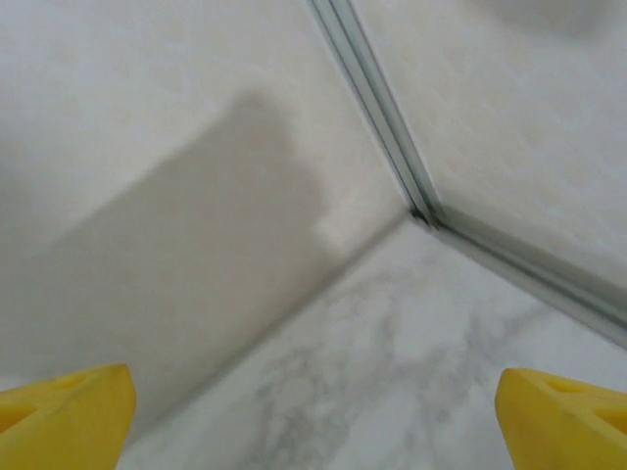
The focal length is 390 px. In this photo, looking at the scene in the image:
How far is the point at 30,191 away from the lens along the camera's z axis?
0.386m

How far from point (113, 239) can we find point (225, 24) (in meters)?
0.267

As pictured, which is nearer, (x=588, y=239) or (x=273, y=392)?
(x=588, y=239)

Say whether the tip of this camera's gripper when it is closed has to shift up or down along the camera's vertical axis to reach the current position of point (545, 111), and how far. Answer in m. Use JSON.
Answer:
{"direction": "up", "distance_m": 0.139}

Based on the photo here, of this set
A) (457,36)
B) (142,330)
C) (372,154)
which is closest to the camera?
(457,36)

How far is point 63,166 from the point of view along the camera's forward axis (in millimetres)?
389

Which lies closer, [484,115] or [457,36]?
[457,36]

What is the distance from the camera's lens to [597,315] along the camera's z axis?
0.359 meters

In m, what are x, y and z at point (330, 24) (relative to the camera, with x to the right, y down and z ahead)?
(0.020, -0.244, 0.437)

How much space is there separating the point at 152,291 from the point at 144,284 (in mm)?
14

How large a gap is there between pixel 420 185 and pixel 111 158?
1.346 feet

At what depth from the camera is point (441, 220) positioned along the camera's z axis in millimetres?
578

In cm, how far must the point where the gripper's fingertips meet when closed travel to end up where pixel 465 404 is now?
32.4

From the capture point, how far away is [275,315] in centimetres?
58.8

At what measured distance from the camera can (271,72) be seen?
44.2cm

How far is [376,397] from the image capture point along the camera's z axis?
0.407m

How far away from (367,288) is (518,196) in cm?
21.5

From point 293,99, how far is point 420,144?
0.182m

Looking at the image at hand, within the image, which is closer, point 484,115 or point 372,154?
point 484,115

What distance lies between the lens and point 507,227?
47.0 centimetres

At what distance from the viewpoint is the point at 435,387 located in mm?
384

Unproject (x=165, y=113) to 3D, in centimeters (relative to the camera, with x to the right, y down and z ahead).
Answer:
(-15.9, -13.4, 41.1)

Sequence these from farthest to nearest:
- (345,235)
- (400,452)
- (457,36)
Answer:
(345,235)
(400,452)
(457,36)

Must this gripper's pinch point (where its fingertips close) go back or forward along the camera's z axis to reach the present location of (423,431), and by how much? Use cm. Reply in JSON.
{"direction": "forward", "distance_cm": 26.7}

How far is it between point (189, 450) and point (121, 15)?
492 millimetres

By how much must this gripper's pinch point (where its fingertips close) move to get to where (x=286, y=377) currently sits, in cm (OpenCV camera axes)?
(-3.4, 13.9, 39.1)

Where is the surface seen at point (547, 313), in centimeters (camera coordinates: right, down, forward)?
(23.2, 7.5, 37.9)
